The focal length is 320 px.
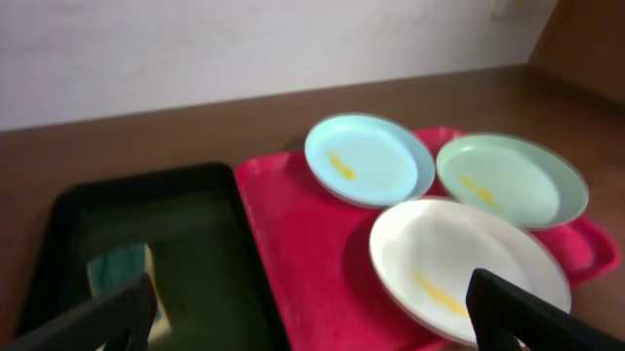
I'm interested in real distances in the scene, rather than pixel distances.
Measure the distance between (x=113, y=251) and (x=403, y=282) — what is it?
0.30 m

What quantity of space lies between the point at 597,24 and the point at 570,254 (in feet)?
2.45

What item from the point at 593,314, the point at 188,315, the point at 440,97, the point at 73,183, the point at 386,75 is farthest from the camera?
the point at 386,75

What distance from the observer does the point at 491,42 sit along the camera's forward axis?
2.739 ft

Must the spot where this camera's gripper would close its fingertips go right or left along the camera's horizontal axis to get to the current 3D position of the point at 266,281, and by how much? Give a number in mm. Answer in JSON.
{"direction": "left", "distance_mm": 42}

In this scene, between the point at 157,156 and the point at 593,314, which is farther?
the point at 157,156

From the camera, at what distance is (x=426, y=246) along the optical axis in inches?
14.18

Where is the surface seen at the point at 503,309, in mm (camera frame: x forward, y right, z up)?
(78, 47, -33)

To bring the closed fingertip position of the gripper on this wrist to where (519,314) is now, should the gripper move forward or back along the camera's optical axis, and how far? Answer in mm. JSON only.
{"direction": "back", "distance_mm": 23}

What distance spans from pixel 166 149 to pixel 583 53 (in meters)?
1.03

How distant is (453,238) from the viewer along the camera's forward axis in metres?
0.37

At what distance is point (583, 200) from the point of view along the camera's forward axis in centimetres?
40.4

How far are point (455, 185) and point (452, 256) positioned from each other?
0.429 feet

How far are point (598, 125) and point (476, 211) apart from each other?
506 millimetres

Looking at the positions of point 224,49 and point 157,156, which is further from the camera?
point 224,49

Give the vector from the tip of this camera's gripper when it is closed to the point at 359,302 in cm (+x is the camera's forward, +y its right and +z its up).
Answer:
(21.3, 4.6, -9.0)

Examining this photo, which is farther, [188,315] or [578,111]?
[578,111]

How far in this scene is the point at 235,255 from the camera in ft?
1.10

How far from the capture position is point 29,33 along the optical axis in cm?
43.9

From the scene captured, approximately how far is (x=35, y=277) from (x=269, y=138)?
1.114ft

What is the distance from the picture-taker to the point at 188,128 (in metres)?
0.53

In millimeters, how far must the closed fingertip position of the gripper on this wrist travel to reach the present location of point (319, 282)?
241

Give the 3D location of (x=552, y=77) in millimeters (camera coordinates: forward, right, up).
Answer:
(874, 664, 276)

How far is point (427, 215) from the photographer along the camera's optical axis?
1.294ft

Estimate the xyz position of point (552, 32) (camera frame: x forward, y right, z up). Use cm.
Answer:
(87.9, 66.8, 40.3)

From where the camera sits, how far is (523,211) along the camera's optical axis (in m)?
0.42

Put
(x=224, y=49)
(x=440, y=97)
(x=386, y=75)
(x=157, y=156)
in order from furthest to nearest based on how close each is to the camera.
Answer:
(x=386, y=75) > (x=440, y=97) > (x=224, y=49) > (x=157, y=156)
